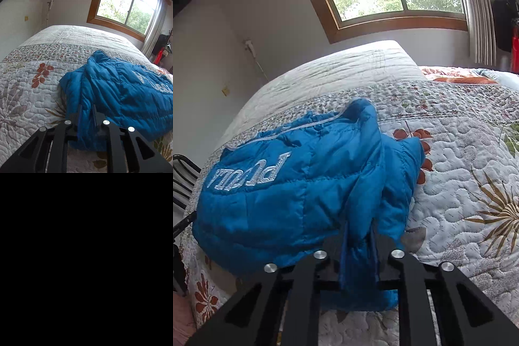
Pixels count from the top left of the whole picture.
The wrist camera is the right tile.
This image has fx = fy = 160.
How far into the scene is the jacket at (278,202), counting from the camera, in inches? 5.5
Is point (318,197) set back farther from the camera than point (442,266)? yep
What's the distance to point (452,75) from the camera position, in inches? 30.3
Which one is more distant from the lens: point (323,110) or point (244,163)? point (323,110)
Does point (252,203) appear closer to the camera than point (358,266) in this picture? nope
